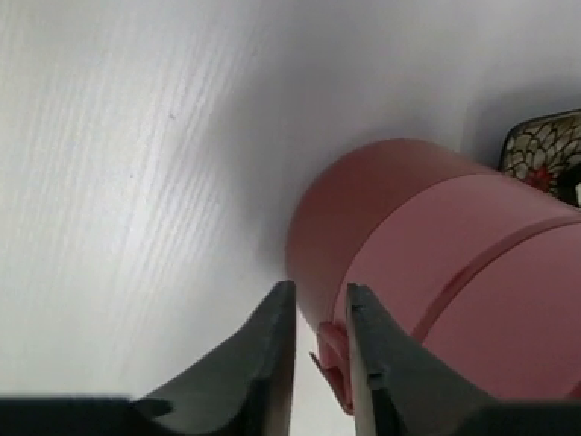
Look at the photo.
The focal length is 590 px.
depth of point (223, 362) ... 9.4 centimetres.
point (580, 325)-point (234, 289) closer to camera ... Point (580, 325).
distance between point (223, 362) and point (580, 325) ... 13.9 centimetres.
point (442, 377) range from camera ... 8.6 centimetres.
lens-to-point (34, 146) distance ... 31.1 centimetres.
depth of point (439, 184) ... 28.7 centimetres.
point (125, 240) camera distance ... 34.5 centimetres.
